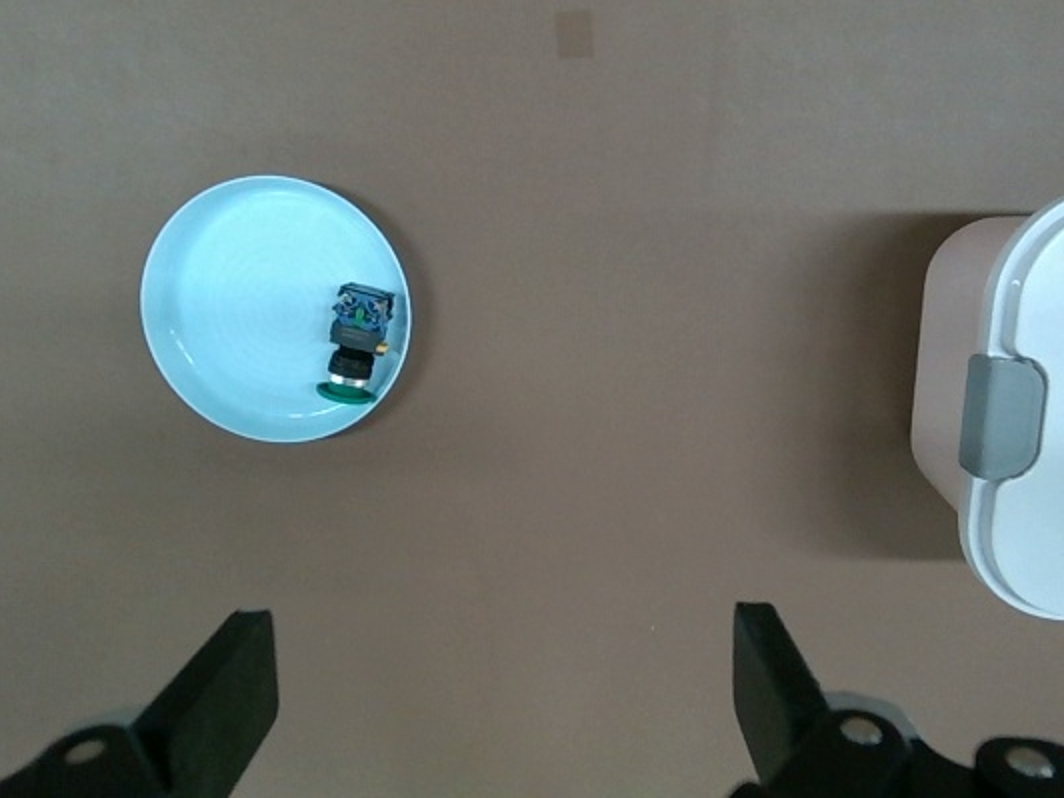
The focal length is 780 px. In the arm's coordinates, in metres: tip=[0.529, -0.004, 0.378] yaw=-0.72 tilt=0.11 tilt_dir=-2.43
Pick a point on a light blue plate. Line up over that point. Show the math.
Light blue plate: pixel (247, 267)
Going straight down, the gripper lands at: (551, 306)
Error right in the image ≈ -0.212 m
Error up in the image ≈ 0.032 m
Image right, in the arm's axes = (cos(yaw), sin(yaw)) = (cos(-0.72), sin(-0.72)) = (0.752, -0.659)
Image up, in the arm's axes = (-sin(yaw), cos(yaw)) = (0.659, 0.752)
Move = error right × image right + error up × image up = -0.212 × (0.752, -0.659) + 0.032 × (0.659, 0.752) = (-0.138, 0.164) m
Goal = tip + move = (0.529, -0.004) + (-0.138, 0.164) = (0.391, 0.160) m
Distance to move = √((-0.138)² + 0.164²) = 0.214 m
Lined up already (within 0.02 m)? 0.214 ≥ 0.02, so no
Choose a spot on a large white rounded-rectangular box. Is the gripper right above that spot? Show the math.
Large white rounded-rectangular box: pixel (1053, 413)
Going straight down, the gripper lands at: (551, 306)
Error right in the image ≈ 0.257 m
Error up in the image ≈ -0.032 m
Image right, in the arm's axes = (cos(yaw), sin(yaw)) = (cos(-0.72), sin(-0.72)) = (0.752, -0.659)
Image up, in the arm's axes = (-sin(yaw), cos(yaw)) = (0.659, 0.752)
Move = error right × image right + error up × image up = 0.257 × (0.752, -0.659) + (-0.032) × (0.659, 0.752) = (0.172, -0.193) m
Goal = tip + move = (0.529, -0.004) + (0.172, -0.193) = (0.701, -0.197) m
Distance to move = √(0.172² + (-0.193)²) = 0.259 m
Lined up (within 0.02 m)? 0.259 ≥ 0.02, so no
